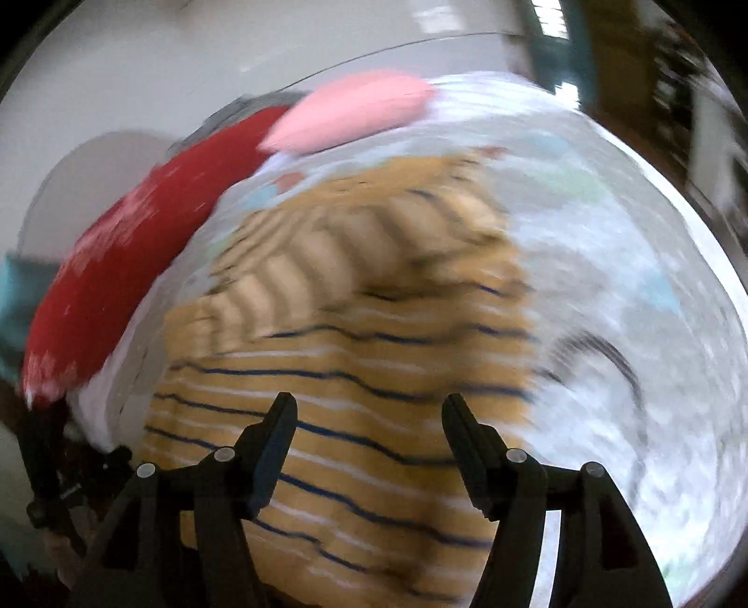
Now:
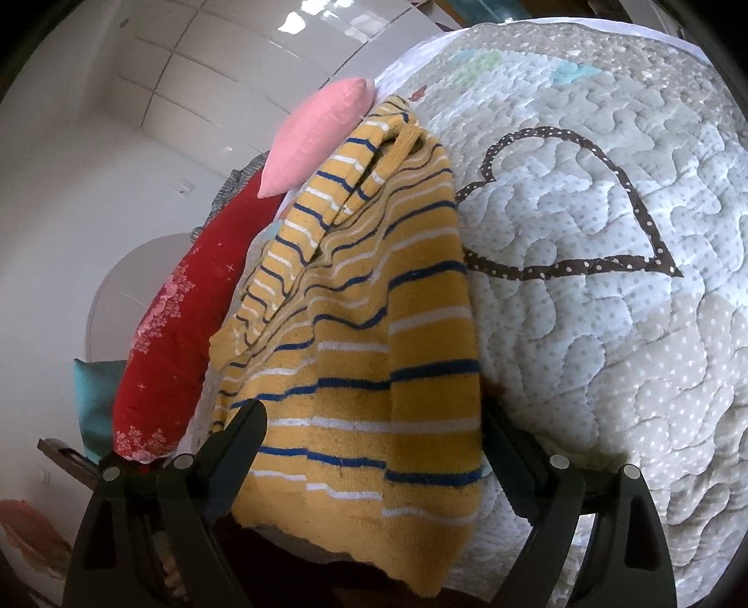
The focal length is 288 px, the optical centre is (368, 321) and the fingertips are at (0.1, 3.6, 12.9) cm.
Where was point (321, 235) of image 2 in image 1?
[354, 289]
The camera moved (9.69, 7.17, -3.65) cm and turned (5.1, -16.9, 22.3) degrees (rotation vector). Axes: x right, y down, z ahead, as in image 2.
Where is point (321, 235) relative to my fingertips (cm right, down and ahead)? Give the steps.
In image 1: (354, 289)
Lens distortion: small
With the camera's turn undone = (354, 289) rotated by (-5.1, 16.9, -22.3) degrees = (432, 305)
Disparity in x = 432 − 321 = 111 px
Pixels from centre = 432 − 368 = 64 px
Depth = (focal length × move right − pixels from centre × move ahead) ÷ disparity = (288 × 9.69 − 64 × (-3.65)) ÷ 111 = (2790.72 − (-233.6)) ÷ 111 = 3024.32 ÷ 111 = 27.2 cm
Right of the camera ≈ -4.6 cm
Down from the camera ≈ -8.4 cm
From the fingertips = (right, down, depth) − fingertips = (-4.6, -8.4, 27.2) − (0.1, 3.6, 12.9) = (-4.7, -12.0, 14.3) cm
If I closed now, would that point be between the fingertips? no
